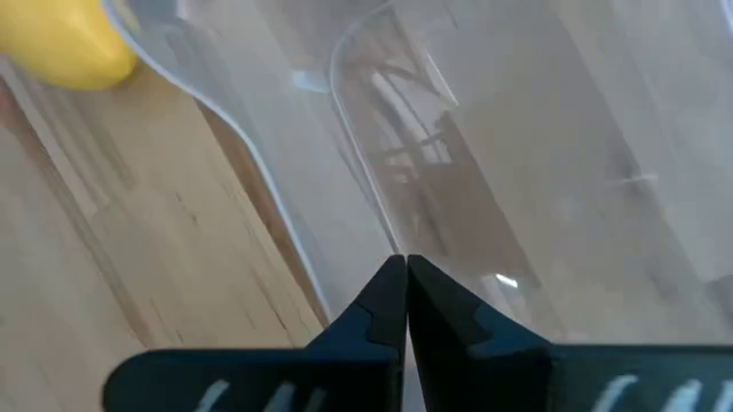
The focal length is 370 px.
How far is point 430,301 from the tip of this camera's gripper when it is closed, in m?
0.033

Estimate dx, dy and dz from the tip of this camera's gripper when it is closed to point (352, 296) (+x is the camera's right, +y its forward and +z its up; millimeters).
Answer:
(-19, 49, -19)

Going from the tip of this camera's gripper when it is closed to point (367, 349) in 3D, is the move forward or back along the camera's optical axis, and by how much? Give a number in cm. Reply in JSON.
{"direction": "back", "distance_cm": 5.3}

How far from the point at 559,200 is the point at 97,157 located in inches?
8.09

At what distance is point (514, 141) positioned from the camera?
0.428 feet

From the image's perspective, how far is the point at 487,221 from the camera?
5.43 inches

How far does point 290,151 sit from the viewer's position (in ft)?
0.501

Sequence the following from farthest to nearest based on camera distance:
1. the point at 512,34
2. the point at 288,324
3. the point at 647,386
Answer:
the point at 288,324 → the point at 512,34 → the point at 647,386

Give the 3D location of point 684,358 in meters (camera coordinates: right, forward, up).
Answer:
(0.029, 0.035, -0.014)

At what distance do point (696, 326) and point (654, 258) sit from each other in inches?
1.11

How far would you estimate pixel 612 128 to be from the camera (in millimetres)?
122

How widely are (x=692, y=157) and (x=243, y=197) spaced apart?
0.542ft

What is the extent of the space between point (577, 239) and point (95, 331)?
24.0 centimetres

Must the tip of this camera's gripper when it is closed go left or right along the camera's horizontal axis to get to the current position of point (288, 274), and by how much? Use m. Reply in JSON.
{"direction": "left", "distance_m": 0.048}

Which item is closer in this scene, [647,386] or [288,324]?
[647,386]

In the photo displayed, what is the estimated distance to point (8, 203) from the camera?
7.80 inches

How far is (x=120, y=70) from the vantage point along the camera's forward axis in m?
0.146

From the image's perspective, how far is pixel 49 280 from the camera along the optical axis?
0.661ft

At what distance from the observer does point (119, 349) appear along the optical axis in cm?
19.8

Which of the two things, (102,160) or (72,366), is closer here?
(102,160)

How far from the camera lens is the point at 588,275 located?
132 millimetres

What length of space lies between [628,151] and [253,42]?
0.469 feet

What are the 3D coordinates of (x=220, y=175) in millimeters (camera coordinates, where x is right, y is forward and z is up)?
(-67, 163, 14)

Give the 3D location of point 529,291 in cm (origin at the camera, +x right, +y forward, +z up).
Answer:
(5.9, 13.8, -3.1)

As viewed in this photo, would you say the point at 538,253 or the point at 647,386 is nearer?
the point at 647,386

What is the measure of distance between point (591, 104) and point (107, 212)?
21.6 centimetres

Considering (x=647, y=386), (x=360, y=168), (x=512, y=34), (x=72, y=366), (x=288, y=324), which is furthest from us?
(x=72, y=366)
